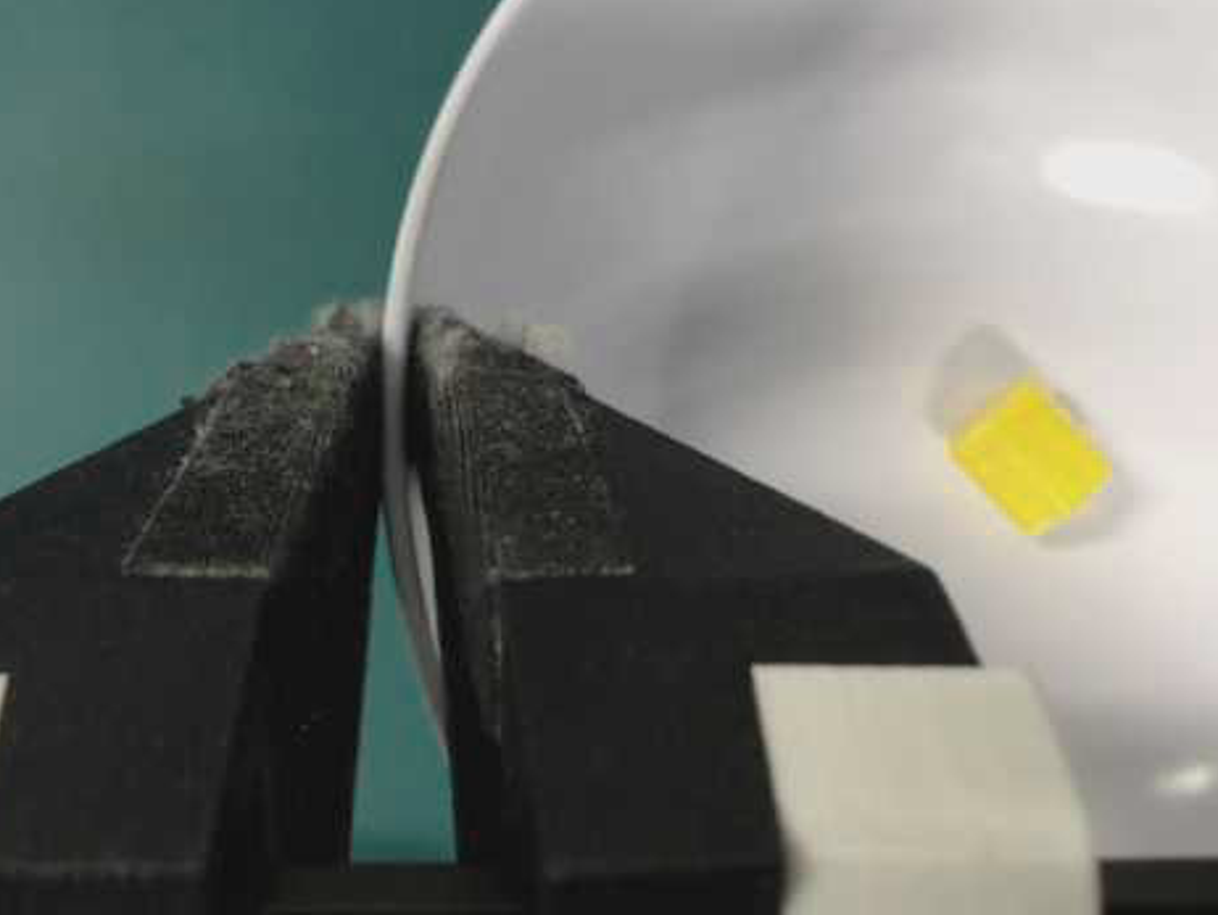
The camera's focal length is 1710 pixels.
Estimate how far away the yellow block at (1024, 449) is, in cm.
20.4
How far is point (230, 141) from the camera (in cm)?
23.7
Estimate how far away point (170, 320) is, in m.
0.234
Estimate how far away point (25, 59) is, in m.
0.239
